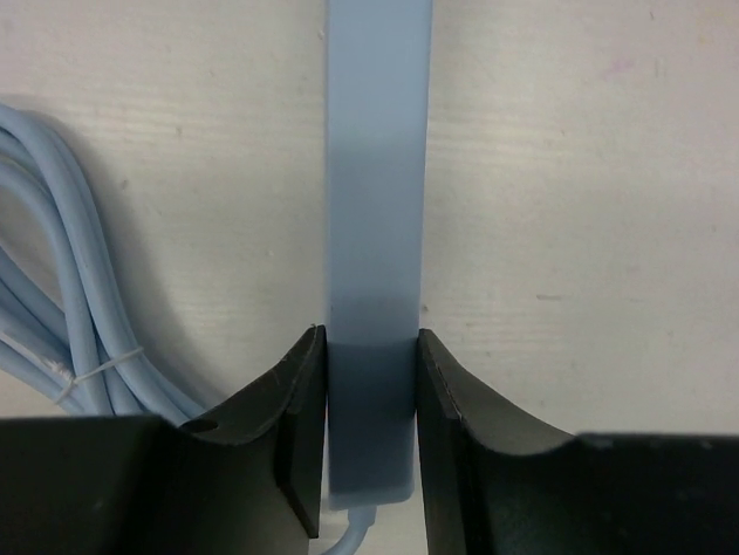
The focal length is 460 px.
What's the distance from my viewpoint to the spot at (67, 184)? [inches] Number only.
6.0
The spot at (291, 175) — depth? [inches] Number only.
6.4
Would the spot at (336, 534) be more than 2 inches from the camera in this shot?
Yes.
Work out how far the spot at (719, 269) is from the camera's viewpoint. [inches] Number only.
6.8
